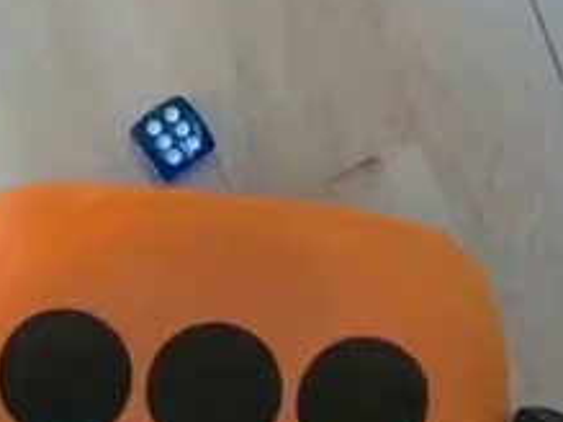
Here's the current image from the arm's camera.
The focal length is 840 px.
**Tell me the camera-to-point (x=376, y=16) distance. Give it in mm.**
195

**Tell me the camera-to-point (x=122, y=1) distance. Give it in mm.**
186

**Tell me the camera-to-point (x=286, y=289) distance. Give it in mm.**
108

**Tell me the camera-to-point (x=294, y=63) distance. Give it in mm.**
191

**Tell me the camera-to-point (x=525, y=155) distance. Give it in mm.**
198

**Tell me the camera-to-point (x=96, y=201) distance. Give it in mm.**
110

